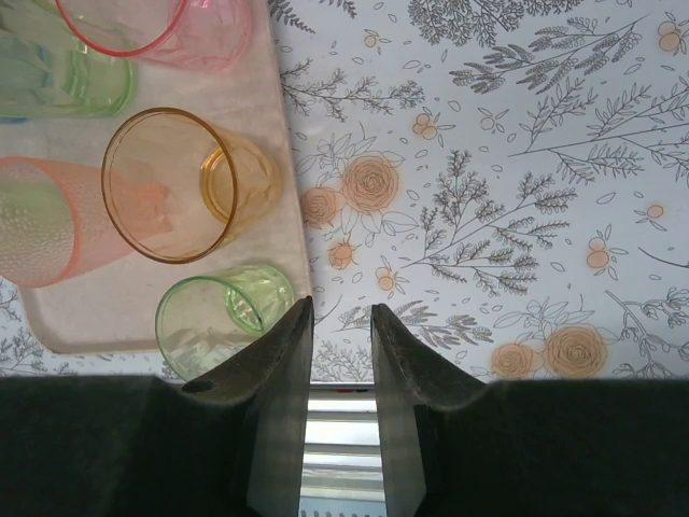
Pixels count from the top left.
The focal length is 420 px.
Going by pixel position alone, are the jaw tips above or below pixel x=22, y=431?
Above.
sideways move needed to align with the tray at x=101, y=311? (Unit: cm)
21.1 cm left.
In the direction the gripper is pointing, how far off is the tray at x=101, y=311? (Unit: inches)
Roughly 4.5 in.
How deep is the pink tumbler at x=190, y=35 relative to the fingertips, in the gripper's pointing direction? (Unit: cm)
Roughly 15.3 cm.
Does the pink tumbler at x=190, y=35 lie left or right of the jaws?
Left.
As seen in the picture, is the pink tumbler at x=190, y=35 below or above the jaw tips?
Above.
